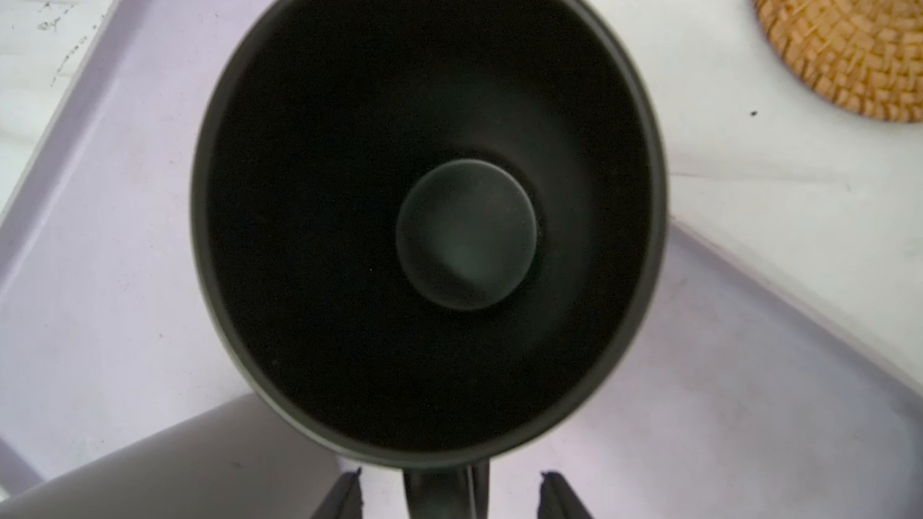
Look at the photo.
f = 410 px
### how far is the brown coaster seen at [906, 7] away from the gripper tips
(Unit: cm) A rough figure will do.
22

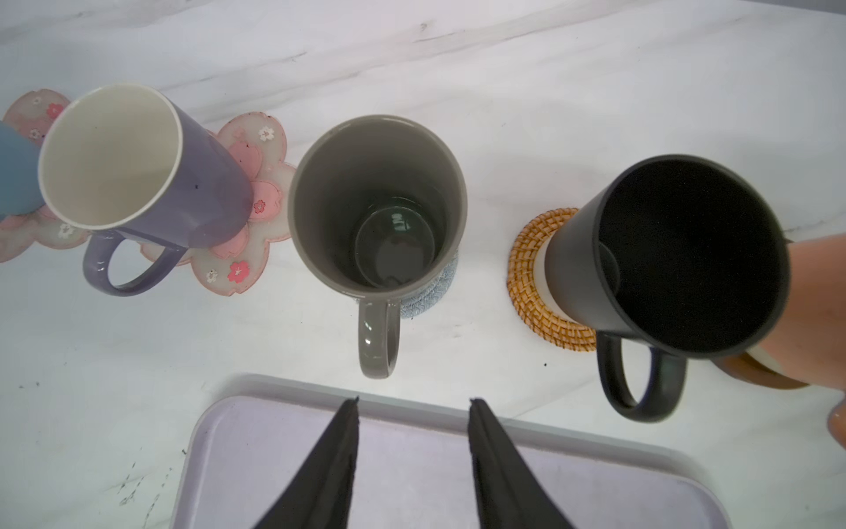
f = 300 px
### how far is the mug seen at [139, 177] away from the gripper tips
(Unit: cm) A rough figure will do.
27

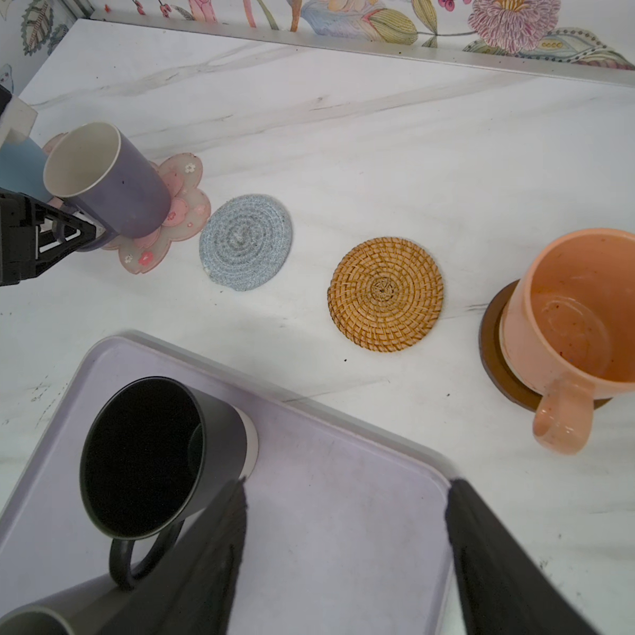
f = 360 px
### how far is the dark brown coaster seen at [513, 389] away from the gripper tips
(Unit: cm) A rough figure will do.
23

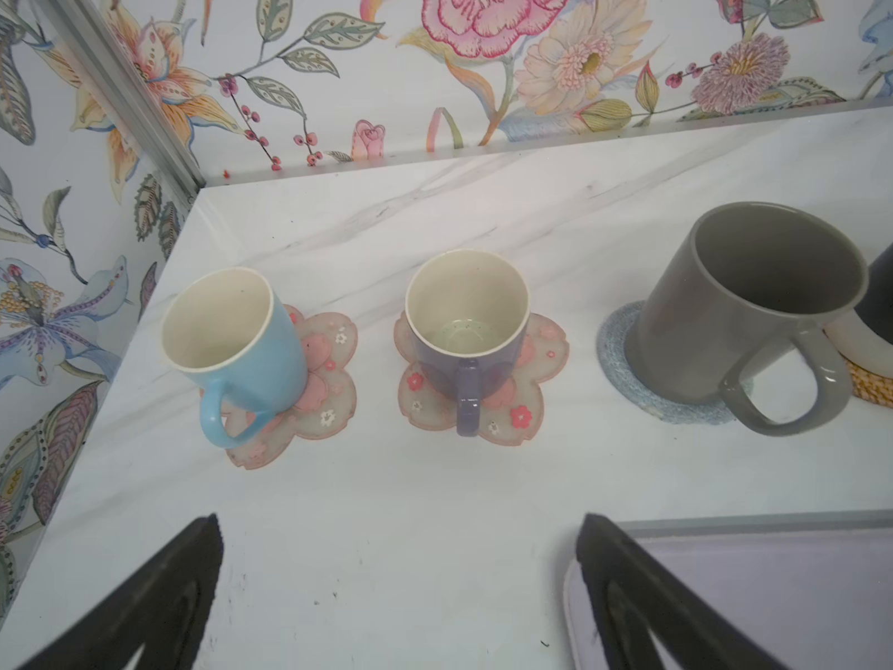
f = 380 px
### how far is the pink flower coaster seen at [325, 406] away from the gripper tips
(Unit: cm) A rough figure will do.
25

